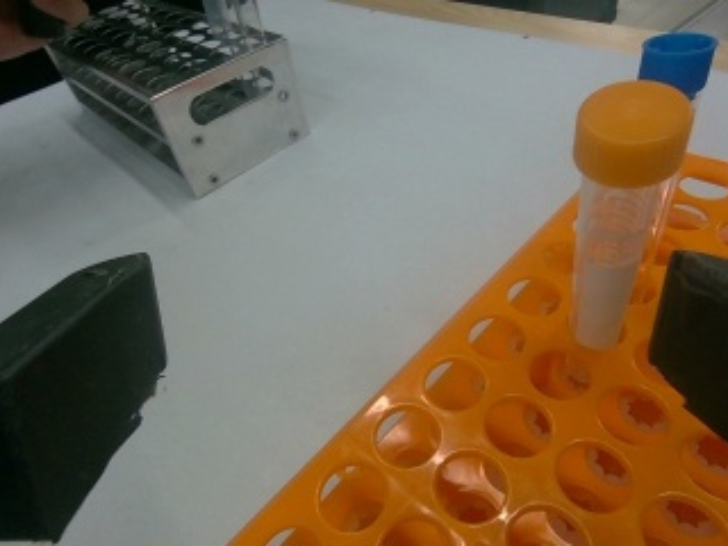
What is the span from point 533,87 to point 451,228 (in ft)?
0.562

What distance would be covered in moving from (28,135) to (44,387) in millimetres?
503

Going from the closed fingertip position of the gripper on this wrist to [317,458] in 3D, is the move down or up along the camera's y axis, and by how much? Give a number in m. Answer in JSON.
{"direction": "down", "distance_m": 0.045}

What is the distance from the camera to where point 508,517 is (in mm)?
124

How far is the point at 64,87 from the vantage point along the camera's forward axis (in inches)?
20.94

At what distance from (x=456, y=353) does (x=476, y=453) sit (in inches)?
1.33

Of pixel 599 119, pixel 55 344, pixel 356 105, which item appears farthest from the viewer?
pixel 356 105

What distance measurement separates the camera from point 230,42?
0.336 m

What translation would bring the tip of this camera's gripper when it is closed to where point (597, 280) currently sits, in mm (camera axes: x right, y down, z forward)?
(51, -6, 16)

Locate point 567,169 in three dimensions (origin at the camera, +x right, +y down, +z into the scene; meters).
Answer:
(0.123, -0.062, 0.296)

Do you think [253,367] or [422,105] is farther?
[422,105]

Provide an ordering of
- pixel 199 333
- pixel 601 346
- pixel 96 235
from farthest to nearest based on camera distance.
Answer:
1. pixel 96 235
2. pixel 199 333
3. pixel 601 346

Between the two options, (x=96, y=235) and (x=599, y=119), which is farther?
(x=96, y=235)

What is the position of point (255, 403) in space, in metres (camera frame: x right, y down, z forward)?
(-0.047, 0.057, 0.216)

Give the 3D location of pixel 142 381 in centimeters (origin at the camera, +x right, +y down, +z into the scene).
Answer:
(-3.5, 1.7, 7.9)

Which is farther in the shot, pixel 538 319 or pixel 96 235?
pixel 96 235

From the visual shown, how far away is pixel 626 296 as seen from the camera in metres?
0.133

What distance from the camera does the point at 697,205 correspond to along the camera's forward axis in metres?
0.189

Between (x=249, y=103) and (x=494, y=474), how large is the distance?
28.7 cm

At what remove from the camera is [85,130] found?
1.467ft

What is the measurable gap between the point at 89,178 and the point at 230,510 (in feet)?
1.000

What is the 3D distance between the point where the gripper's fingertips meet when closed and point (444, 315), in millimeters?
125

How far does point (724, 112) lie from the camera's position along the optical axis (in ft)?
1.018

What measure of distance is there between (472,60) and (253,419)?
35.3 cm

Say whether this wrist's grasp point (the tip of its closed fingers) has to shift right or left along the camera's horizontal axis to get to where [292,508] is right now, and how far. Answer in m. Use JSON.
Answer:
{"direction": "left", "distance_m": 0.030}

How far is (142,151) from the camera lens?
0.402 m

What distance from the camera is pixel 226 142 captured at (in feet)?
1.098
